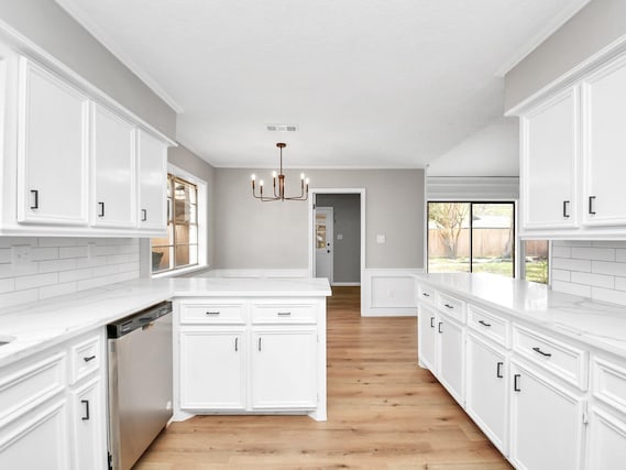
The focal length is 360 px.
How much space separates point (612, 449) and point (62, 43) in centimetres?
294

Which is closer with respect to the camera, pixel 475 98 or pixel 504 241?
pixel 475 98

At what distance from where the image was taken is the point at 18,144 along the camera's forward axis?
1.56 meters

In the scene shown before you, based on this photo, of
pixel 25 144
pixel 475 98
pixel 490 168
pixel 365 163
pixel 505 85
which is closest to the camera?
pixel 25 144

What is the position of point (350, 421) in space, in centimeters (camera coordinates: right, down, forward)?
(26, 129, 253)

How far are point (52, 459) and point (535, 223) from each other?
260 cm

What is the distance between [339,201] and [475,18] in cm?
781

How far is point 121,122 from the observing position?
7.88ft

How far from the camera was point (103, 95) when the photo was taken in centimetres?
212

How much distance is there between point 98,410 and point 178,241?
313 centimetres

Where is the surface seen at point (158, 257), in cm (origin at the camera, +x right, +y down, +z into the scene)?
(-172, 25, 415)

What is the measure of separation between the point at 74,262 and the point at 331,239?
24.8ft

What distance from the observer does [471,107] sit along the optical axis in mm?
3215

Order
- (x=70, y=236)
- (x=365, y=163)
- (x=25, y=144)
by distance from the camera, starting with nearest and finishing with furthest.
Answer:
(x=25, y=144)
(x=70, y=236)
(x=365, y=163)

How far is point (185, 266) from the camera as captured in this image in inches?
192

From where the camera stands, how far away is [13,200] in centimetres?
154

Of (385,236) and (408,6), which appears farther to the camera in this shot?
(385,236)

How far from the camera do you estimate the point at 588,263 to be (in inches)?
84.7

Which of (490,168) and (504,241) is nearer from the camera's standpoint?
(490,168)

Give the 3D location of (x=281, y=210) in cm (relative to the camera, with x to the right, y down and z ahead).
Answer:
(-51, -39, 598)

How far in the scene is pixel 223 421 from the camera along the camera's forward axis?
255 centimetres

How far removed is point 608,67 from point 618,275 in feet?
3.52

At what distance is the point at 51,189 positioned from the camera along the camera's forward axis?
1.74 meters
